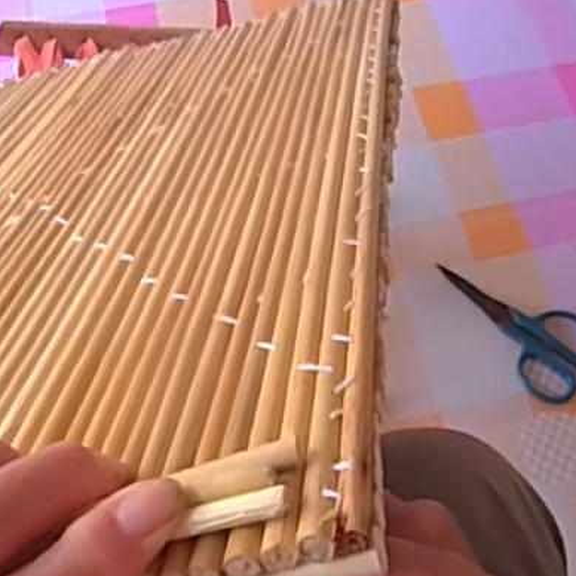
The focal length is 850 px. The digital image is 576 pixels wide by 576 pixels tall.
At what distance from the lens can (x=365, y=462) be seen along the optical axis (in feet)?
0.648

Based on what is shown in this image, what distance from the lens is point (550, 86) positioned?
933 millimetres

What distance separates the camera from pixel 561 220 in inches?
34.21

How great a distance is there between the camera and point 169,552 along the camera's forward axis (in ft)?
0.638

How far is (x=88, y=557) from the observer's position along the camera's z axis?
18.2cm

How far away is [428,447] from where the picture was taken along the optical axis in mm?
369

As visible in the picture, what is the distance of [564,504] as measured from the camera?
74.7cm

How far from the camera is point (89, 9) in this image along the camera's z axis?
38.32 inches

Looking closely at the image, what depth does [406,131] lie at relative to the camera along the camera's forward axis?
0.904 m
